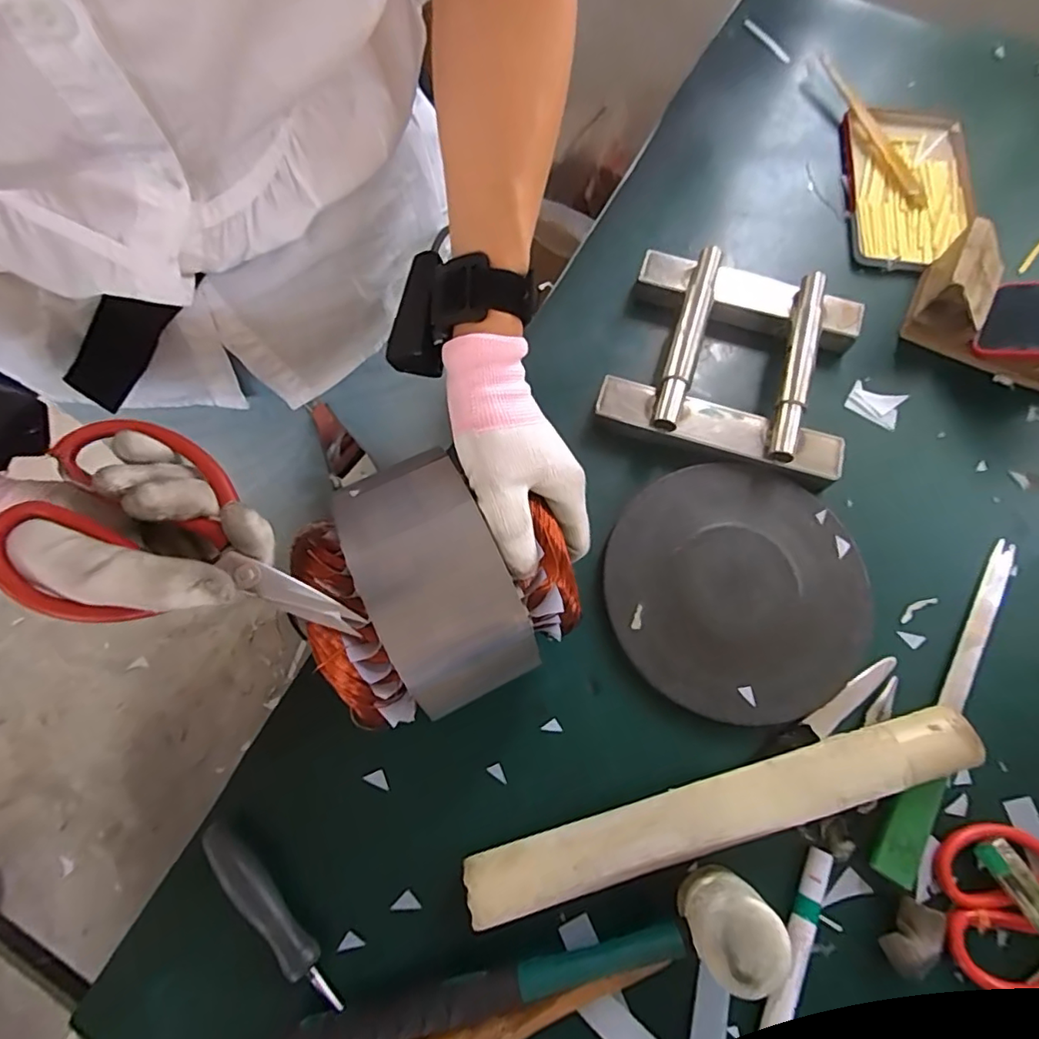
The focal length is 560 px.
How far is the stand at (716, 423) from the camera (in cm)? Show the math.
Opposite edges: (601, 384), (844, 455)
Actual size ≈ 21.5 cm
Apparent size = √((844 - 601)² + (455 - 384)²) = 253 px
Depth = focal length · actual size / apparent size = 560 · 21.5 / 253 = 47.6 cm
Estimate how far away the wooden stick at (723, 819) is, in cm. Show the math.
Opposite edges: (466, 898), (973, 727)
Actual size ≈ 34.9 cm
Apparent size = √((973 - 466)² + (898 - 727)²) = 535 px
Depth = focal length · actual size / apparent size = 560 · 34.9 / 535 = 36.5 cm
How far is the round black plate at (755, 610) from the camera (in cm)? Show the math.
Opposite edges: (602, 595), (871, 595)
Actual size ≈ 20.5 cm
Apparent size = 871 - 602 = 269 px
Depth = focal length · actual size / apparent size = 560 · 20.5 / 269 = 42.7 cm
